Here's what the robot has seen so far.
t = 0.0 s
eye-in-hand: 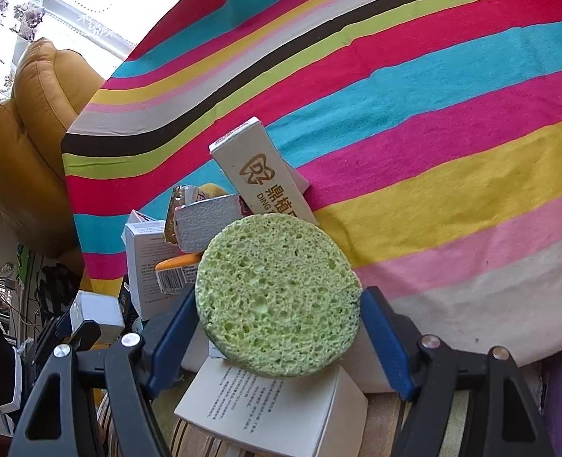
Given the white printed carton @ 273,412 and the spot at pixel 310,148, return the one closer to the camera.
white printed carton @ 273,412
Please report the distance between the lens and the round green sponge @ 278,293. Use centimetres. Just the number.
10
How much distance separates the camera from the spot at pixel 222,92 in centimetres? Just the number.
34
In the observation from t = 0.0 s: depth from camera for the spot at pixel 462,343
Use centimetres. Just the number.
10
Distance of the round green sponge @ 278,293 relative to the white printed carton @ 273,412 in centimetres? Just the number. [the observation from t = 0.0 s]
6
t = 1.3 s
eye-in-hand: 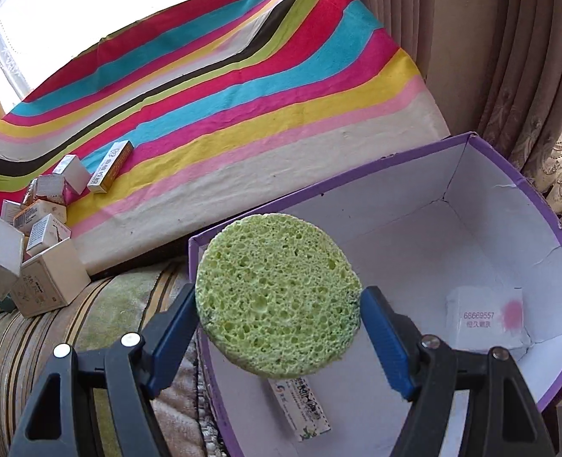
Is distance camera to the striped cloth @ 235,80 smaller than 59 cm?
Yes.
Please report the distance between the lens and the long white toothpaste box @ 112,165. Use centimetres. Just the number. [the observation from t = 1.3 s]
27
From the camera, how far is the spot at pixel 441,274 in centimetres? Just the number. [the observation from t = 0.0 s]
12
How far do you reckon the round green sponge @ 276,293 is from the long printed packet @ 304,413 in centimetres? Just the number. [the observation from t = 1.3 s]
17
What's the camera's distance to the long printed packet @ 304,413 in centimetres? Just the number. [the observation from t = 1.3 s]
19
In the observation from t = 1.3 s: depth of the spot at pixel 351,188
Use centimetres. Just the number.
22
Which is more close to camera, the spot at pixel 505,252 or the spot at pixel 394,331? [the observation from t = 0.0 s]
spot at pixel 394,331
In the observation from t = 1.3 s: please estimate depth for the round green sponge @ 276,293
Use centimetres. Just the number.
10
